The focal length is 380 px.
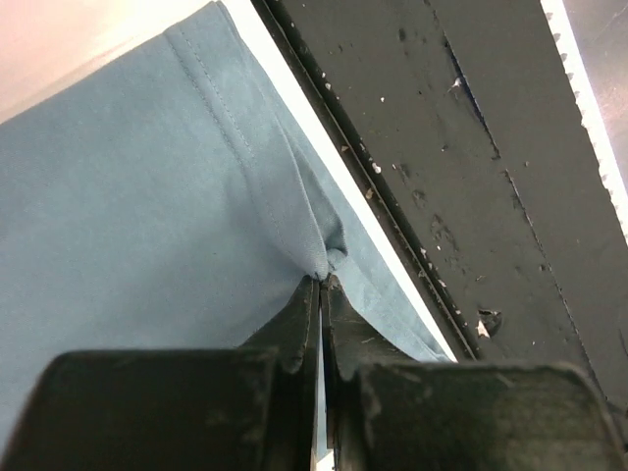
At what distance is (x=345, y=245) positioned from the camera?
0.189m

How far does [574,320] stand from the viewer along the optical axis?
9.54 inches

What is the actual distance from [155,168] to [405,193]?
0.121 metres

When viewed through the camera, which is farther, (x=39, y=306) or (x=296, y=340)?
(x=39, y=306)

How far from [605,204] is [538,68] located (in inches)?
3.69

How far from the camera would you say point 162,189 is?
6.42 inches

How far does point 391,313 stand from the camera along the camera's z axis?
21.0cm

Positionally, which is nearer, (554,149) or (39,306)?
(39,306)

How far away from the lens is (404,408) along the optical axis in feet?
0.102

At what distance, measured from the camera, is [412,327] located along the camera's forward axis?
0.218 m

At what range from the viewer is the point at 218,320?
0.599ft

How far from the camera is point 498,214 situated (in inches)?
8.40

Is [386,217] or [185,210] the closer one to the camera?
[185,210]

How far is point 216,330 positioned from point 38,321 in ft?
0.249

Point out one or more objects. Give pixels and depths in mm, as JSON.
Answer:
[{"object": "grey-blue t-shirt", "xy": [147, 226], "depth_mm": 165}]

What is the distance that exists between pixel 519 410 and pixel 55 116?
179mm

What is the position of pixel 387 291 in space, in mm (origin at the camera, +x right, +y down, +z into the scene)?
(37, 30, 207)

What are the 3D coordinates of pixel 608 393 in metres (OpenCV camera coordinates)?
(0.203, 0.111, 0.266)
